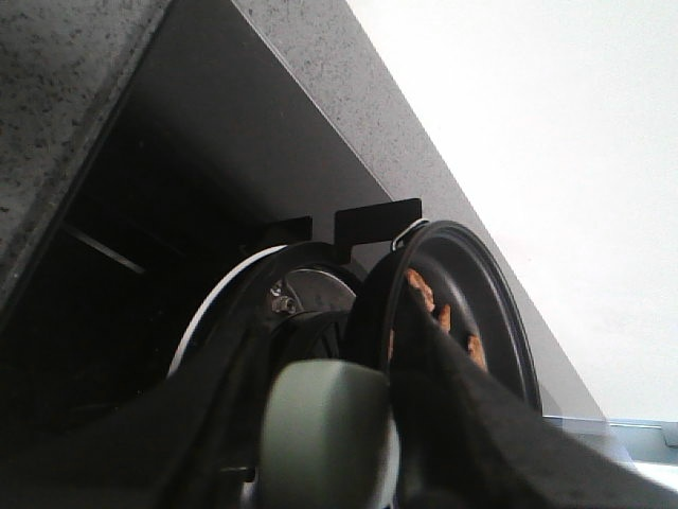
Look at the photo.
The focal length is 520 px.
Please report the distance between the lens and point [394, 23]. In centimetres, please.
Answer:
It's 36.6 cm away.
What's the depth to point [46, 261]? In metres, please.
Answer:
About 0.165 m.
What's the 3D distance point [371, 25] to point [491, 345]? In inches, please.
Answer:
About 9.2 in, straight-line.
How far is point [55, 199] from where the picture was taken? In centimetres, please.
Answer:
Depth: 17.2 cm.
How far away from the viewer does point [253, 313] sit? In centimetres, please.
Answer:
About 22.2 cm.
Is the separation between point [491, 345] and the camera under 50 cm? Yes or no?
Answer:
Yes
